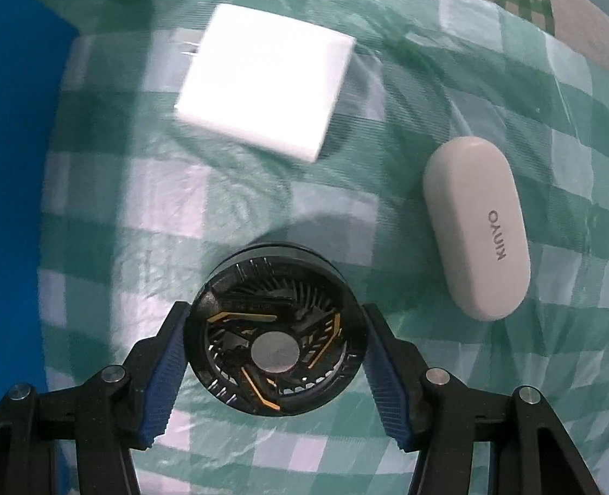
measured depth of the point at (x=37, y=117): 11 centimetres
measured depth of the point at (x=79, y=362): 14 centimetres
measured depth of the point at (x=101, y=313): 14 centimetres
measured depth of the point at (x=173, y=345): 9 centimetres
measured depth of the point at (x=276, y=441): 15 centimetres
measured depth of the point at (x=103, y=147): 12 centimetres
